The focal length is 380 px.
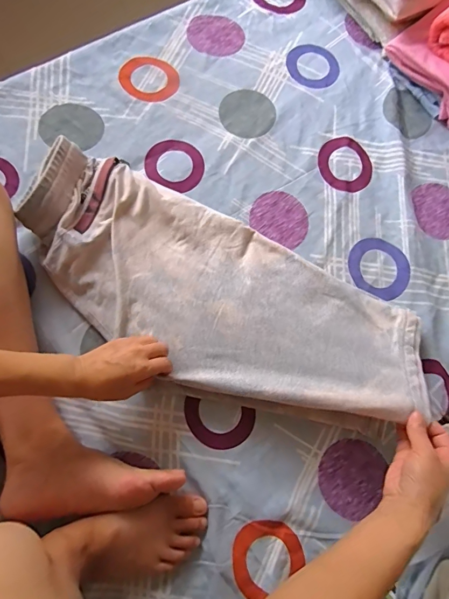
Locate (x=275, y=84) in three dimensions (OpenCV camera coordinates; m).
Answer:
(0.086, -0.361, 0.633)

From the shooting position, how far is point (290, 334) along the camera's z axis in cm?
47.5

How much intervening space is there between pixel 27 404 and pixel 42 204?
0.249 meters

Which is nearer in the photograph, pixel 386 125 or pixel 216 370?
pixel 216 370

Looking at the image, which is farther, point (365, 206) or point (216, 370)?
point (365, 206)

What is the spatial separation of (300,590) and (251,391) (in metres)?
0.193

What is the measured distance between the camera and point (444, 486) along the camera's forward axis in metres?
0.357

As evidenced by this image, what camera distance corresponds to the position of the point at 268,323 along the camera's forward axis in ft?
1.575

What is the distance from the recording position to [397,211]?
57.3 centimetres

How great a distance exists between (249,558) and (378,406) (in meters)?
0.241

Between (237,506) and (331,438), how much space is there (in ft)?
0.478

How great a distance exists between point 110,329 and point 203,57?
0.482 meters

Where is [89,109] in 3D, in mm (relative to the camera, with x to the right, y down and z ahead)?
(-216, -304, 602)

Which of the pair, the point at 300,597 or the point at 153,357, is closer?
the point at 300,597

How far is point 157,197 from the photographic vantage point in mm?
529

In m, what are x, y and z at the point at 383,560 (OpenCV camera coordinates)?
(0.136, 0.223, 0.321)

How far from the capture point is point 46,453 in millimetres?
426

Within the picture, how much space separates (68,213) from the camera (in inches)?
19.93

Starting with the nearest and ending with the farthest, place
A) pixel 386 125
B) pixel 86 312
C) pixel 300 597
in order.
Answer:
pixel 300 597 < pixel 86 312 < pixel 386 125

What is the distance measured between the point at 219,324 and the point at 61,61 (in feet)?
1.656

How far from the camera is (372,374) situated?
17.87 inches

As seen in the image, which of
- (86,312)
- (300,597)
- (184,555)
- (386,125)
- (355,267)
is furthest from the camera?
(386,125)

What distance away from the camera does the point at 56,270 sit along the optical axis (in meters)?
0.498
